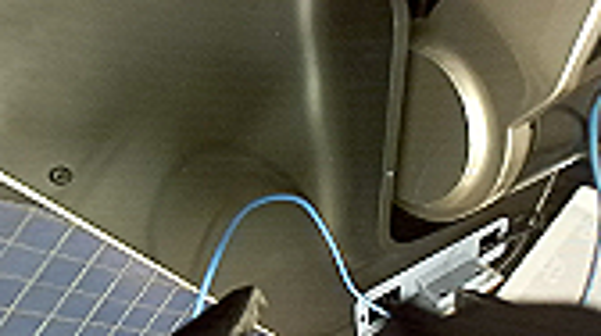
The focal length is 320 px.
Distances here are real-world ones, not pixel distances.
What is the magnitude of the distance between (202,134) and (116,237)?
0.072m

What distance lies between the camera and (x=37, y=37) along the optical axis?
134 millimetres

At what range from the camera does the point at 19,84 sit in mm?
136

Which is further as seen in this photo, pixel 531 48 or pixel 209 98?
pixel 209 98

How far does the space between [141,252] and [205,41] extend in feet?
0.394

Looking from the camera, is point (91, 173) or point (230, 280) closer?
point (91, 173)

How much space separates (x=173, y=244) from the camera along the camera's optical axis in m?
0.188

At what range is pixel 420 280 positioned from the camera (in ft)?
1.046

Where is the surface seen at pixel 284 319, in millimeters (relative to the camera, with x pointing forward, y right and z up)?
(255, -9, -114)

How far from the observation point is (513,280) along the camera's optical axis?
0.786 metres

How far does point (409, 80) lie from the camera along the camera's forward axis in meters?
0.183

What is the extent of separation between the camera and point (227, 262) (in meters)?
0.209

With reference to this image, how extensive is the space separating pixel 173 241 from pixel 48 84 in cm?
9.9

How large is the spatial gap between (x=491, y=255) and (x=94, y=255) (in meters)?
0.552

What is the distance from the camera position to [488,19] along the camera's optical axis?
147 millimetres

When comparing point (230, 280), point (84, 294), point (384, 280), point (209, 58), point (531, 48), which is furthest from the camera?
point (84, 294)

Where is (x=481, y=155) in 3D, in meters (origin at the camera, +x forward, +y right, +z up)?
(0.162, 0.093, 0.011)

